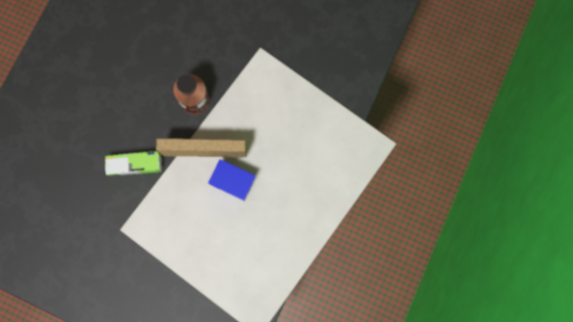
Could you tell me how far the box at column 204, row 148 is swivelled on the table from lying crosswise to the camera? Around 1 degree.
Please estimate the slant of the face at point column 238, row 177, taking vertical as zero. Around 90 degrees.
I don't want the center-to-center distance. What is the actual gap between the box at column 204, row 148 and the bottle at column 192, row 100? Around 0.055 m.
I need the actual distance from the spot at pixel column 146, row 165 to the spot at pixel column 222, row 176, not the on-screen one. Around 0.130 m.
